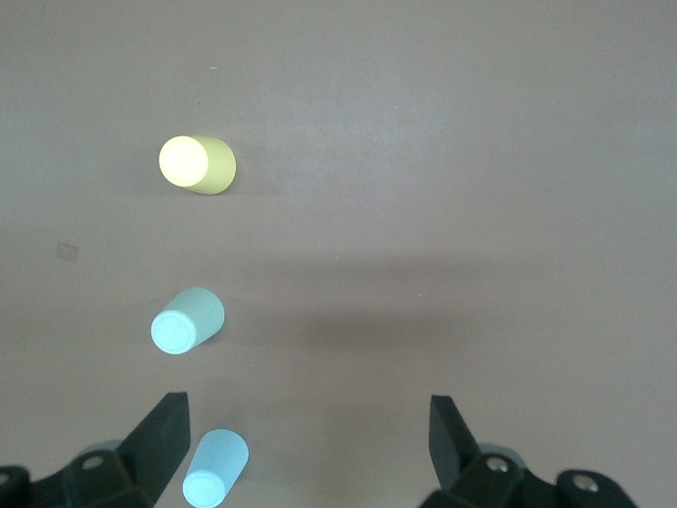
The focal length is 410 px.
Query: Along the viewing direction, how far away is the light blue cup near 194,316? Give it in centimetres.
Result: I'd estimate 49.9 centimetres.
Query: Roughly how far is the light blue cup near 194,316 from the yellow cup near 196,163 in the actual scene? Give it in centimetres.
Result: Straight line: 18.4 centimetres.
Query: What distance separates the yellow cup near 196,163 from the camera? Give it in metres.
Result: Approximately 0.457 metres.
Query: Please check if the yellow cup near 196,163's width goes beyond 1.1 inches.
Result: Yes
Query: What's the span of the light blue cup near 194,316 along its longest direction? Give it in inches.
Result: It comes to about 3.9 inches.
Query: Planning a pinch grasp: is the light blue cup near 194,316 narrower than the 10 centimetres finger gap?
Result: Yes
